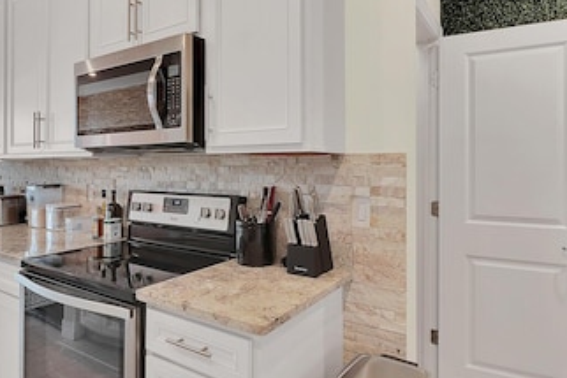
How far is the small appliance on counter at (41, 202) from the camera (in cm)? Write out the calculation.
Edges: (44, 183), (44, 228)
True size ≈ 30.3 cm
Size in pixels = 228 - 183 = 45 px
Focal length ≈ 420 px
Distance from the camera = focal length × true size / size in pixels = 420 × 30.3 / 45 = 282.8 cm
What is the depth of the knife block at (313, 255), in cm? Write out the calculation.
Edges: (318, 216), (318, 276)
True size ≈ 22.8 cm
Size in pixels = 276 - 216 = 60 px
Distance from the camera = focal length × true size / size in pixels = 420 × 22.8 / 60 = 159.6 cm
